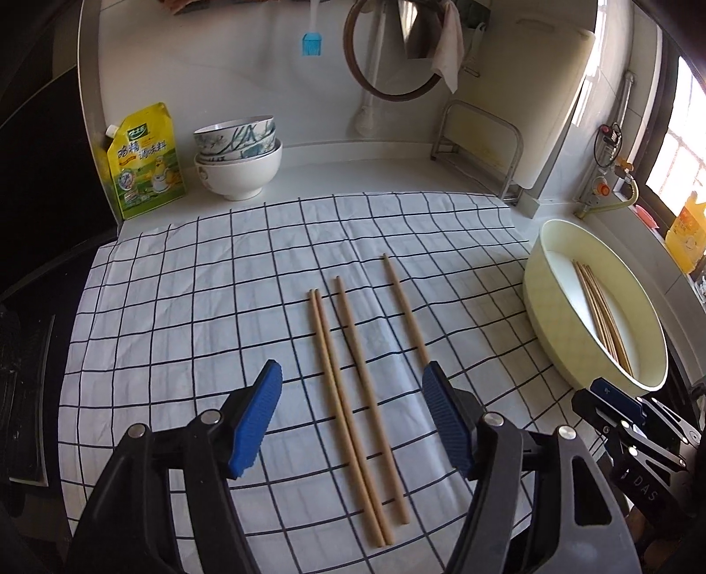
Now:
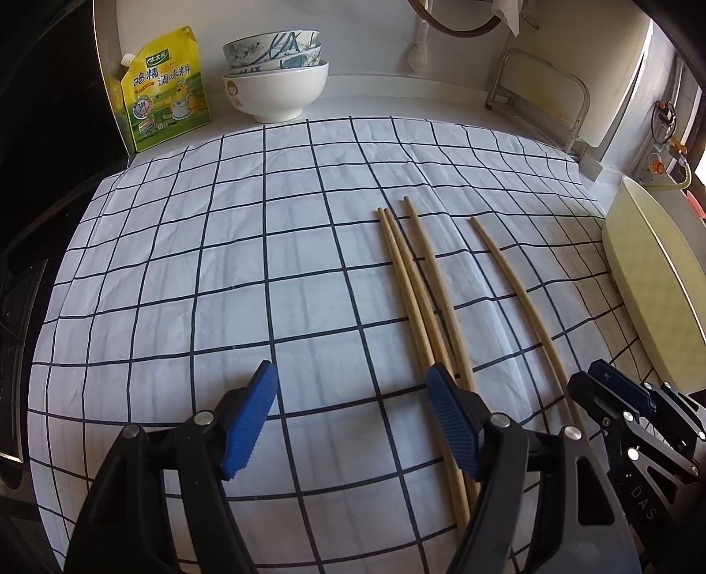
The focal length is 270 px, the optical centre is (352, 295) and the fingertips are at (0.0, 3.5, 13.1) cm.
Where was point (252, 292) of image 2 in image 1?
[231, 356]
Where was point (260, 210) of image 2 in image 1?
[231, 292]
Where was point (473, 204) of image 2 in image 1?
[394, 273]
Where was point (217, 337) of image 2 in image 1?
[210, 387]
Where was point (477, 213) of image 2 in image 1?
[396, 282]
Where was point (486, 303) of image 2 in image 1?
[391, 357]
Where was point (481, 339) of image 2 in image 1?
[386, 383]
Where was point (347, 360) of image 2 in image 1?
[294, 400]
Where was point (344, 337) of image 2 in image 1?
[292, 385]
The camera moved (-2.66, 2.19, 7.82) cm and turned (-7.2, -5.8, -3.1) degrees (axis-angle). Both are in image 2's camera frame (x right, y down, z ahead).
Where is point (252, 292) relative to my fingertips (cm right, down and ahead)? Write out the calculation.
Same point in image 1: (231, 356)
Lens distortion: too large to triangulate
Depth ≈ 14.9 cm
Right of the camera ≈ -5.8 cm
Down from the camera ≈ -0.2 cm
Offset = (right, down, depth) - fingertips = (-5.8, -0.2, 14.9) - (0.0, 3.5, 13.1) = (-5.8, -3.7, 1.8) cm
Between the fingers? no
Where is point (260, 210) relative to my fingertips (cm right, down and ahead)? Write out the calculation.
Same point in image 1: (231, 292)
Lens distortion: too large to triangulate
Depth ≈ 18.6 cm
Right of the camera ≈ -6.8 cm
Down from the camera ≈ -6.3 cm
Offset = (right, down, depth) - fingertips = (-6.8, -6.3, 18.6) - (0.0, 3.5, 13.1) = (-6.8, -9.8, 5.5) cm
Between the fingers? no
